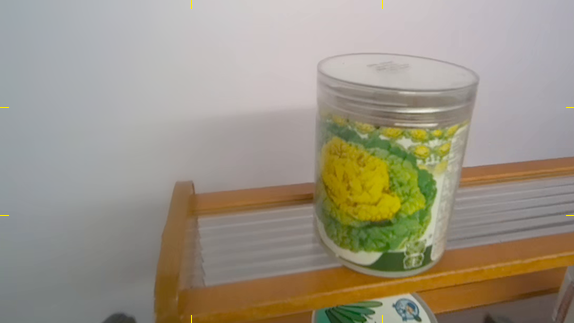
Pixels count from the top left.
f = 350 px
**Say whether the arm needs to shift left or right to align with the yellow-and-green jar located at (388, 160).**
Right

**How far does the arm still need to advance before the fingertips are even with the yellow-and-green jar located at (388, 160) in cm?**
Around 7.6 cm

